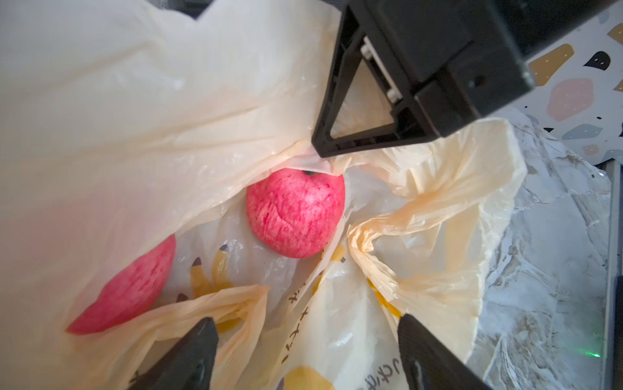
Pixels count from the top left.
Estimate depth: the surface at (437, 221).

about 13.4 centimeters

Estimate depth: the plastic bag at (438, 202).

about 13.0 centimeters

Estimate depth: the surface at (446, 208).

about 12.8 centimeters

Estimate depth: the surface at (335, 164).

about 13.6 centimeters

